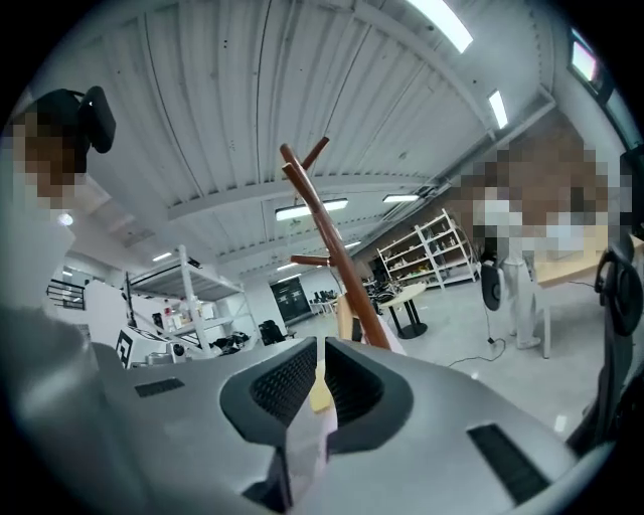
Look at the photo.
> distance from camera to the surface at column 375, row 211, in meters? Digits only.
4.288
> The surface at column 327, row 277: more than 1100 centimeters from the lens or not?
no
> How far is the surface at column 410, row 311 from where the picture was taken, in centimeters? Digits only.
225.2
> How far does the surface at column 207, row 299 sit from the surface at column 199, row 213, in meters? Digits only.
1.313
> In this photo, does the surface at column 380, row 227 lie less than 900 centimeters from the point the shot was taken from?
yes
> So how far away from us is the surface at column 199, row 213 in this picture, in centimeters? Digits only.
154.7
